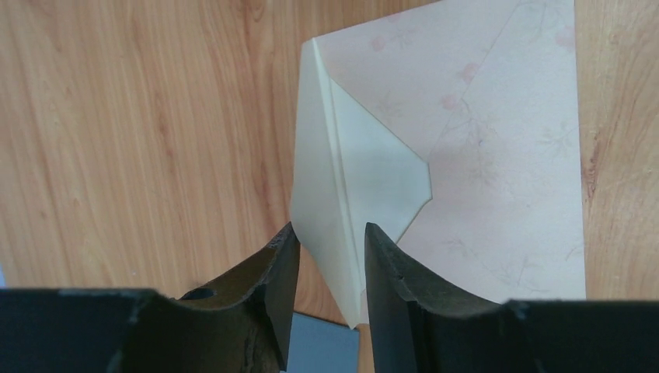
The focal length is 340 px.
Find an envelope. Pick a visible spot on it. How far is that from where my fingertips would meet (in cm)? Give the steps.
Where the fingertips would meet: at (332, 229), depth ≈ 14.9 cm
Envelope: at (437, 157), depth ≈ 16.3 cm
Forward = object depth - fingertip depth = 16.3 - 14.9 = 1.4 cm
Right of the fingertips ≈ 5.1 cm
Down from the fingertips ≈ -3.3 cm
Distance = √(forward² + right² + down²) = √(1.4² + 5.1² + (-3.3)²) = 6.2 cm
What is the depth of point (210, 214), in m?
0.226
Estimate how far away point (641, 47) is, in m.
0.127
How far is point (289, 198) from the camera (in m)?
0.200
